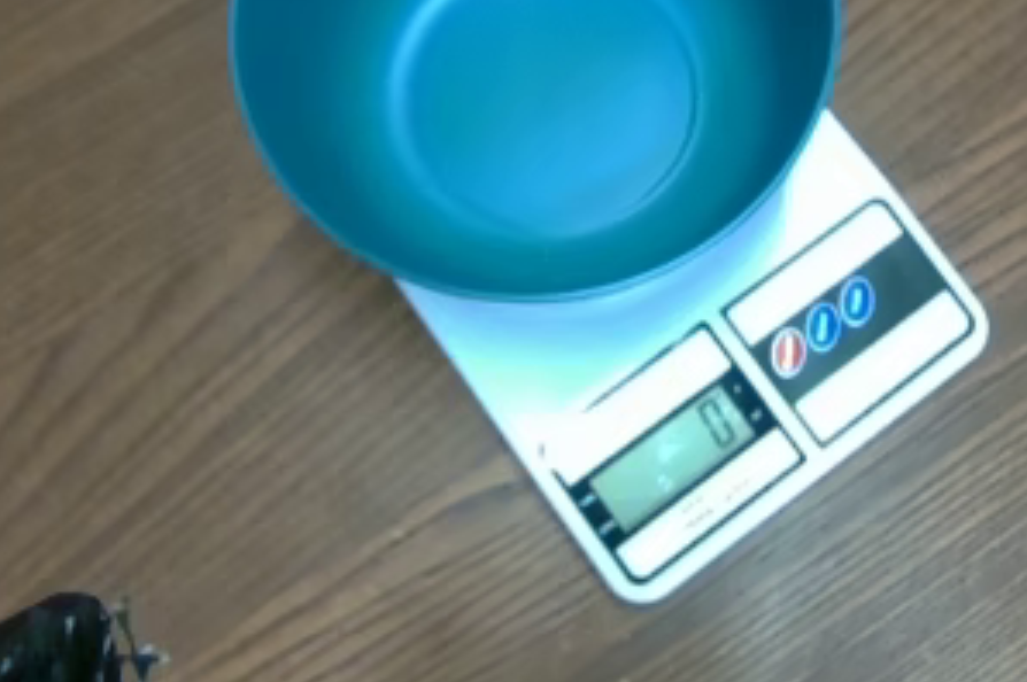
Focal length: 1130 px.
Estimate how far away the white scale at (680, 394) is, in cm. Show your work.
Physical size ≈ 15.2 cm
Edges: (514, 454), (896, 193)
Size in pixels = sqrt((896 - 514)^2 + (454 - 193)^2) = 463 px
Distance = focal length * physical size / size in pixels = 1130 * 15.2 / 463 = 37.1 cm
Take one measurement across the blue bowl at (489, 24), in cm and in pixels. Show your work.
Physical size ≈ 16.7 cm
Edges: (232, 24), (839, 24)
Size in pixels = 839 - 232 = 607 px
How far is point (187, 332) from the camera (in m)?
0.385
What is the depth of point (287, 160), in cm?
30.4
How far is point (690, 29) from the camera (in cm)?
37.3
